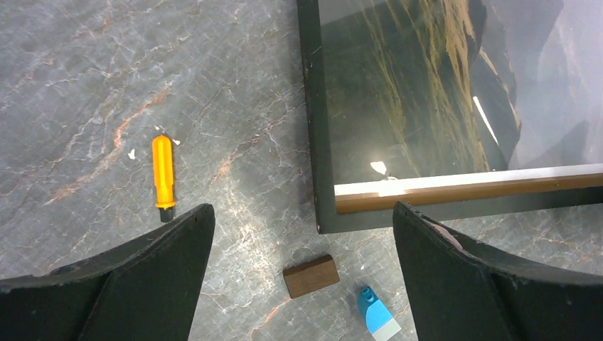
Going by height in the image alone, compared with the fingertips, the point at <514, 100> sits higher.
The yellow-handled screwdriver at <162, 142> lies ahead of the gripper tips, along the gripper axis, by 142 millimetres.
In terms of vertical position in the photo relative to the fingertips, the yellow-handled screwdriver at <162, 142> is further up.
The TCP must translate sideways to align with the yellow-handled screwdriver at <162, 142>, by 144 millimetres to the left.
